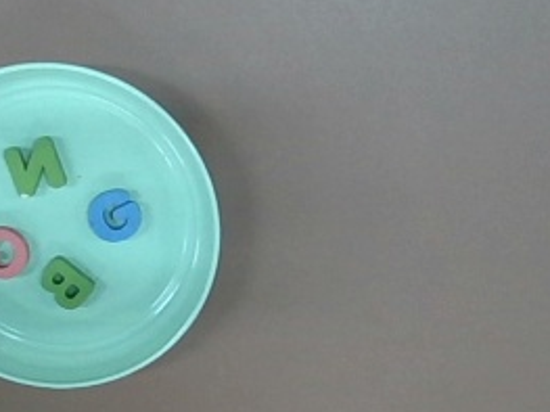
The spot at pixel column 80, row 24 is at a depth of 48 cm.
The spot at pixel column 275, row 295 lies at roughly 52 cm from the camera.
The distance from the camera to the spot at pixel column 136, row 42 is 48 cm.
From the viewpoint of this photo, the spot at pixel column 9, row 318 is 50 cm away.
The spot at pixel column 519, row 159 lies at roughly 51 cm from the camera.
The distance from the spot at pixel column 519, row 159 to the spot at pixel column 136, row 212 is 24 cm.
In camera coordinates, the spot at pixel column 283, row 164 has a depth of 50 cm.
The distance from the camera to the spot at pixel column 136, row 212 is 49 cm.
